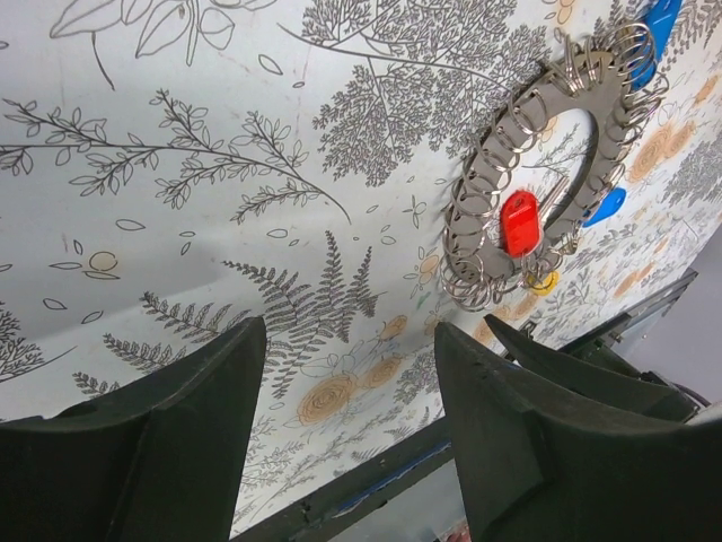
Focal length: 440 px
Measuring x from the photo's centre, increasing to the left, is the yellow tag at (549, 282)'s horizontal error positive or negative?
negative
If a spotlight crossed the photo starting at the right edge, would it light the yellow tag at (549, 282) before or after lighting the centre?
before
